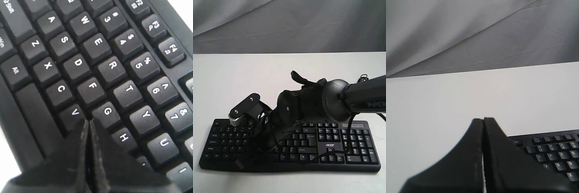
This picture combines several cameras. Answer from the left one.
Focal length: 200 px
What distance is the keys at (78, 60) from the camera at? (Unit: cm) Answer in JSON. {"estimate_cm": 13.0}
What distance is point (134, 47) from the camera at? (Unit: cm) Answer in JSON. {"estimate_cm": 12.8}
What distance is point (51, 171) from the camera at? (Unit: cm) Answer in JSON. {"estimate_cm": 6.1}
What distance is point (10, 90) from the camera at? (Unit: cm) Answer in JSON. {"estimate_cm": 13.6}
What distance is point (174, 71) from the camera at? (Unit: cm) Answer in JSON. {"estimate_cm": 12.7}
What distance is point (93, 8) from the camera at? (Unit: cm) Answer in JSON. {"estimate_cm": 13.4}
